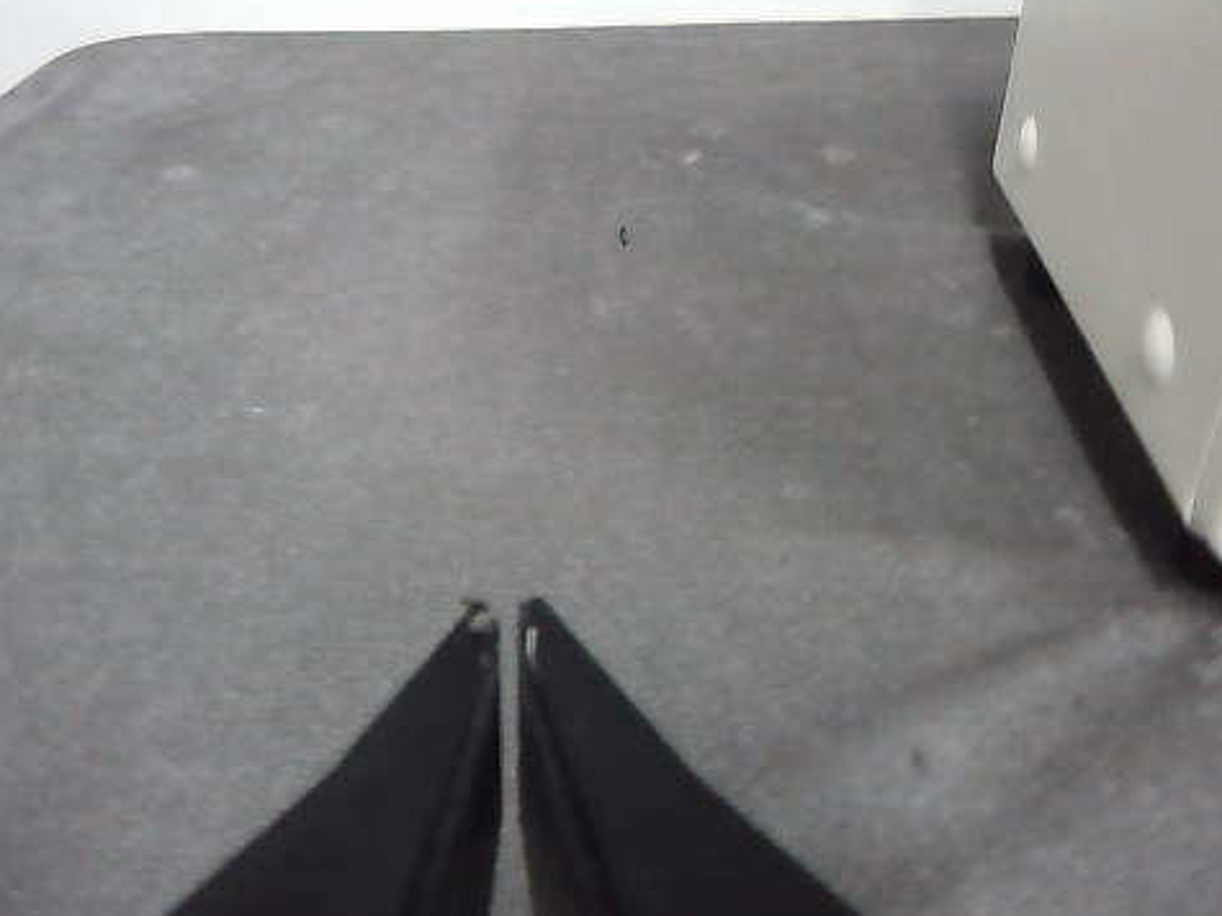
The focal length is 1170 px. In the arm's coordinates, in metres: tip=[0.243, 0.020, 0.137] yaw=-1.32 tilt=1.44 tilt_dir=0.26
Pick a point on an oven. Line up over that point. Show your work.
Oven: pixel (1174, 122)
Spot straight below the gripper: below the image
Gap right in the image ≈ 0.155 m
Gap up in the image ≈ 0.175 m
Image right, in the arm's axes = (cos(yaw), sin(yaw)) = (cos(-1.32), sin(-1.32)) = (0.248, -0.969)
Image up, in the arm's axes = (-sin(yaw), cos(yaw)) = (0.969, 0.248)
Move = gap right × image right + gap up × image up = 0.155 × (0.248, -0.969) + 0.175 × (0.969, 0.248) = (0.208, -0.107) m
Target = tip + move = (0.243, 0.020) + (0.208, -0.107) = (0.451, -0.087) m
Distance to move = √(0.208² + (-0.107)²) = 0.234 m
Lined up before the move (within 0.02 m)? 0.234 ≥ 0.02, so no
